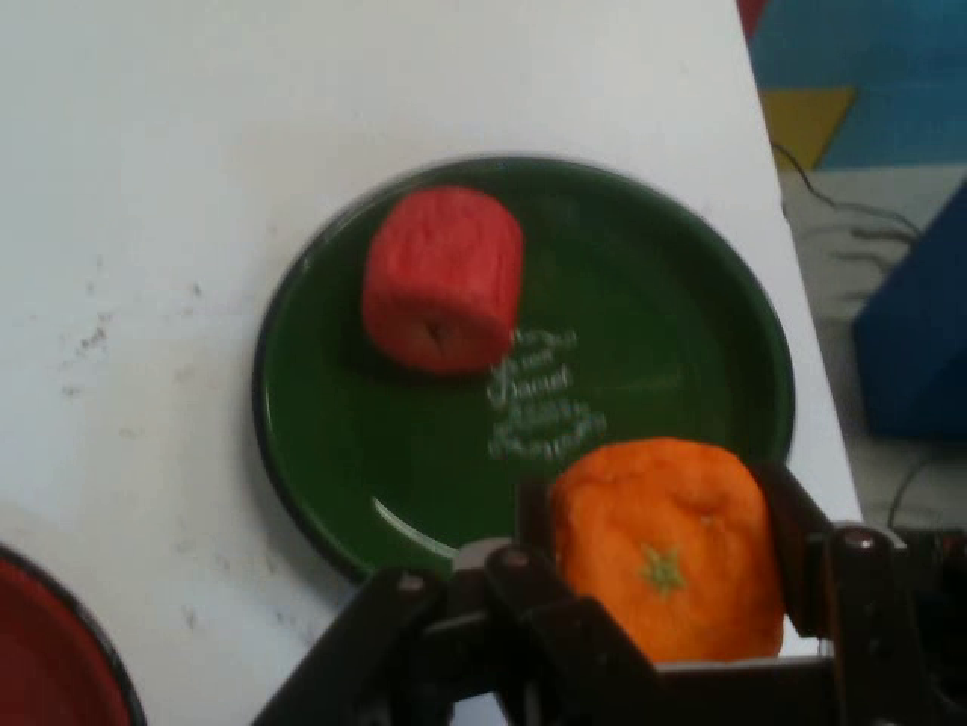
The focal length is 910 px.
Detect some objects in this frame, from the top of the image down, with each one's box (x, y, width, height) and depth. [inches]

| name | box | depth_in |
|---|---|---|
| green plate | [254, 157, 539, 421] | 16.7 |
| blue box | [854, 183, 113, 257] | 38.0 |
| red apple | [361, 186, 162, 189] | 14.2 |
| red plate | [0, 546, 145, 180] | 12.8 |

